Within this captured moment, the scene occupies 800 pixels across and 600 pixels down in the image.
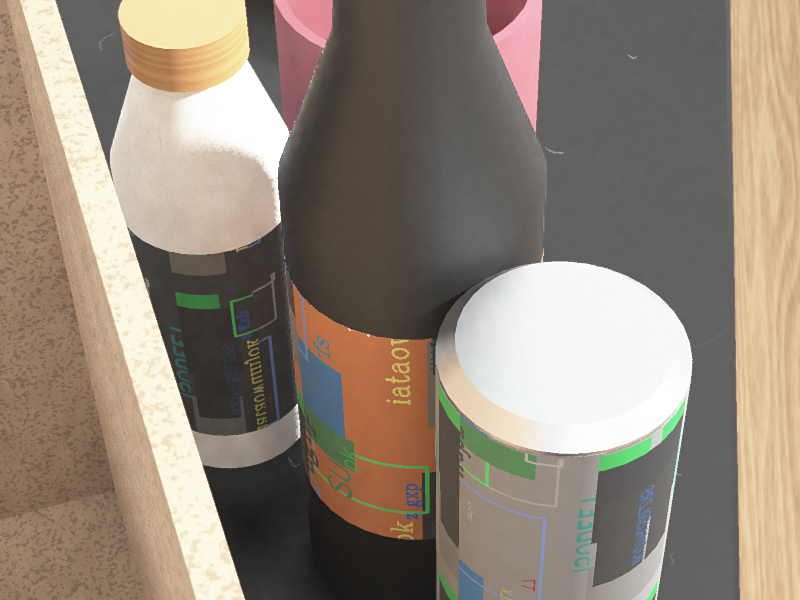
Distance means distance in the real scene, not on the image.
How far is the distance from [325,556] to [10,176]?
0.14m

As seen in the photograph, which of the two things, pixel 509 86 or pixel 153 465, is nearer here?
pixel 153 465

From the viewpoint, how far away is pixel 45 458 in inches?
19.21

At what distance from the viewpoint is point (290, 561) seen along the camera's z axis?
0.49 metres

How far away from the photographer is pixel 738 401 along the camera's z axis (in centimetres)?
168.0

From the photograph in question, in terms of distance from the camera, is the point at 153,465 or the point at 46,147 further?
the point at 46,147

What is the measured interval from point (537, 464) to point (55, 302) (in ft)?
0.49

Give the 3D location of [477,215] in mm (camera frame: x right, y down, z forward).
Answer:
(16, -18, 375)

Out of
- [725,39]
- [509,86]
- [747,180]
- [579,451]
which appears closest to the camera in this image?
[579,451]

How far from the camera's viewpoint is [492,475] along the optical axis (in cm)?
36.4

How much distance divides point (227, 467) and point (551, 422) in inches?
7.19

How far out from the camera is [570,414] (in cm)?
35.3

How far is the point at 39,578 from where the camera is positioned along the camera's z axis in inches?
19.15

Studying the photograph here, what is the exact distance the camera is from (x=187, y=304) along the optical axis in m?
0.47

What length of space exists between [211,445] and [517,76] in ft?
0.44

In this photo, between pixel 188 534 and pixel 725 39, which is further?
pixel 725 39

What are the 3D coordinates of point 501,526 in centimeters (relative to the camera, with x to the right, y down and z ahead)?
(2.1, 4.8, 37.5)

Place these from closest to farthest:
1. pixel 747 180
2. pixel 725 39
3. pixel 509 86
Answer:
pixel 509 86, pixel 725 39, pixel 747 180

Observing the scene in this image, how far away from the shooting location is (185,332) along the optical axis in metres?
0.47

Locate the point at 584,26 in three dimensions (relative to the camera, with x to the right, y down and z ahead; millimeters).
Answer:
(67, -100, 651)

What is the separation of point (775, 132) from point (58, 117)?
1.72 m

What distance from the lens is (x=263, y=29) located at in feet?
2.14

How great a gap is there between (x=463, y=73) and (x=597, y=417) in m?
0.07
